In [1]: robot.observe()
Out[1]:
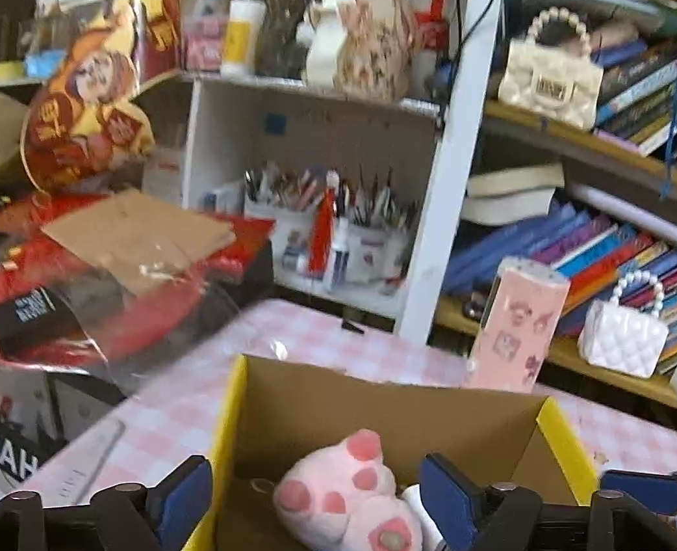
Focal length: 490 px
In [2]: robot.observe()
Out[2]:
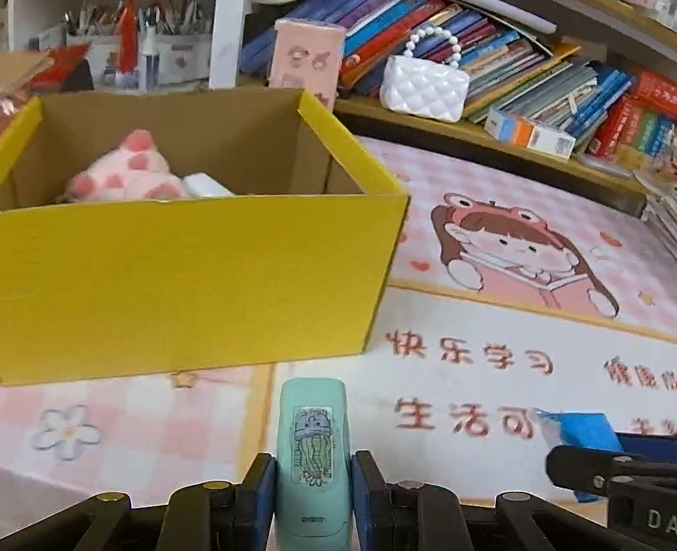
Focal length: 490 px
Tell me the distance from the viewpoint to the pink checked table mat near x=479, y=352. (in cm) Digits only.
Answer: 35.0
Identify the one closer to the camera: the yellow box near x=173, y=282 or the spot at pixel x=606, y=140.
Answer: yellow box near x=173, y=282
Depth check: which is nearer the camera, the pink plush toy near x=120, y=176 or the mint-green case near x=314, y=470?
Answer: mint-green case
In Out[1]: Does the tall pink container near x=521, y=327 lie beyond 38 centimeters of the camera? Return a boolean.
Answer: True
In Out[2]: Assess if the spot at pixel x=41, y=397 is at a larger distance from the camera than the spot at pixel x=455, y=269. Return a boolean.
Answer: False
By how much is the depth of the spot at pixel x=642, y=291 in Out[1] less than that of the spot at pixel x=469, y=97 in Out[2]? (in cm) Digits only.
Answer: 14.9
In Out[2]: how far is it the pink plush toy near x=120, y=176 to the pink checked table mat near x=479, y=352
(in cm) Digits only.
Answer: 30.0
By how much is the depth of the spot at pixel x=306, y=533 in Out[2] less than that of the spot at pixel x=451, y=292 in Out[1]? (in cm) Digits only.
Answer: 58.3
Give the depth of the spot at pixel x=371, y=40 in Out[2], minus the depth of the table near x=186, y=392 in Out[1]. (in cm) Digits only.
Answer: 24.5
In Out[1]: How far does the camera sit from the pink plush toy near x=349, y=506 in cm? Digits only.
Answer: 28.0
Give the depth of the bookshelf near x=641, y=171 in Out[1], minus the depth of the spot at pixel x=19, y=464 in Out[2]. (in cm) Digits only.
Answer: 34.0
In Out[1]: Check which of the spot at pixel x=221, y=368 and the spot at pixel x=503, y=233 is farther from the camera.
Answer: spot at pixel x=503, y=233
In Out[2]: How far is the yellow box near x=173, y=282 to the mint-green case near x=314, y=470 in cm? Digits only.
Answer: 15.0
